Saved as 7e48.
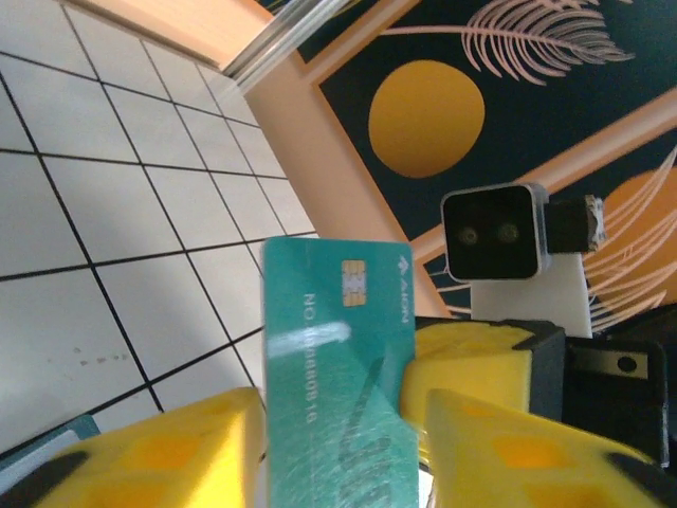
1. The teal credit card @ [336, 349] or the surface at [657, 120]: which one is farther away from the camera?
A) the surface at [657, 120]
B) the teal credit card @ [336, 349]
A)
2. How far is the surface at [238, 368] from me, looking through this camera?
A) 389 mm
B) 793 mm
A)
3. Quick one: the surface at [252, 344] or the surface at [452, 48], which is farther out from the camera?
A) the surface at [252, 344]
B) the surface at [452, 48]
B)
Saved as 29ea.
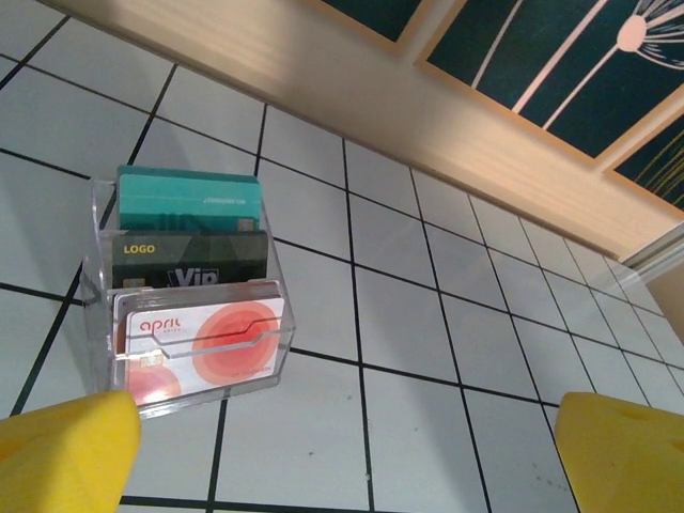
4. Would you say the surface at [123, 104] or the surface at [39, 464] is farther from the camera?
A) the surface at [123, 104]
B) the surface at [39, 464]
A)
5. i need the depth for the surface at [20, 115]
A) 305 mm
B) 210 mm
A)
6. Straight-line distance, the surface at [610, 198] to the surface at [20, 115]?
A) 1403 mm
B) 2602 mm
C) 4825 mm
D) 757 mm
D)
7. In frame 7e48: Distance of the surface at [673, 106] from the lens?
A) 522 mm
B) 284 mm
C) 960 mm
A)
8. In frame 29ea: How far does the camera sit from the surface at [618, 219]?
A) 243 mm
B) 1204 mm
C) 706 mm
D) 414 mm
C)
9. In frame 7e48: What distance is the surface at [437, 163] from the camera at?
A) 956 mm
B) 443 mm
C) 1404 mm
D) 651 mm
D)
